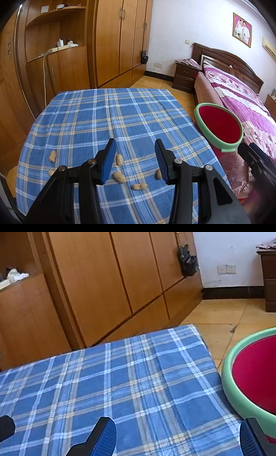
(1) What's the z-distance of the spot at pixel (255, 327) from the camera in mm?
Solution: 1595 millimeters.
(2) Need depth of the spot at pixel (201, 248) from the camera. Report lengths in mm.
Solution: 2135 millimeters.
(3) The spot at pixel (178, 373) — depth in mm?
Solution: 394 millimeters.
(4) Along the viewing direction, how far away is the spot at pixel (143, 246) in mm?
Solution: 1447 millimeters.
